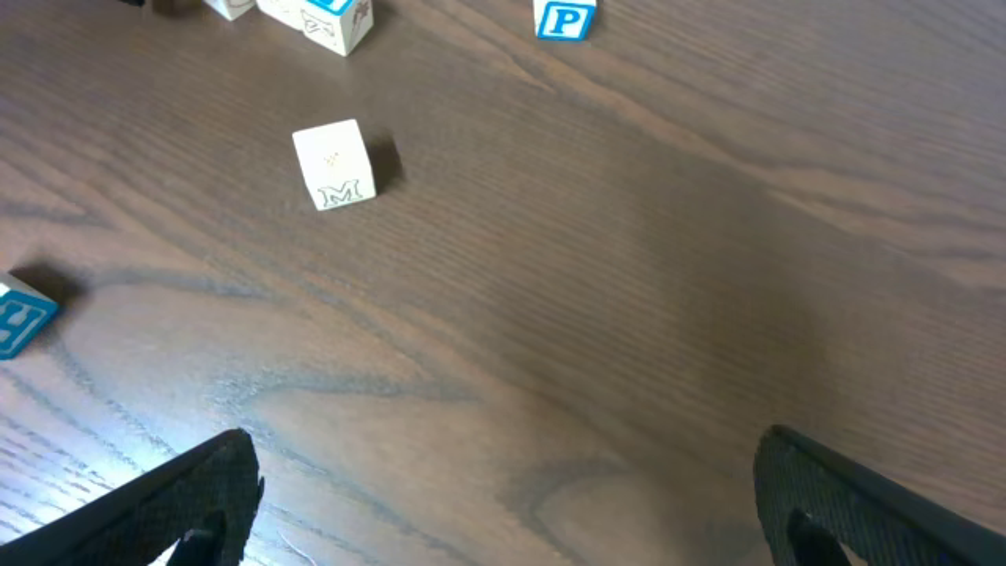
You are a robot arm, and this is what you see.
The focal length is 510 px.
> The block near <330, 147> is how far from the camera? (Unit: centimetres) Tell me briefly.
From the lens, the block near <330, 147> is about 23.9 cm away.
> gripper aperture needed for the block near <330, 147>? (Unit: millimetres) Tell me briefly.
For the block near <330, 147>, the width is 30 mm.
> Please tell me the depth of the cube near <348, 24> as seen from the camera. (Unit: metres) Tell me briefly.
Measured from the camera, the cube near <348, 24> is 0.270 m away.
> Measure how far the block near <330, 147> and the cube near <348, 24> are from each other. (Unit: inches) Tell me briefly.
The straight-line distance between the block near <330, 147> and the cube near <348, 24> is 3.2 in.
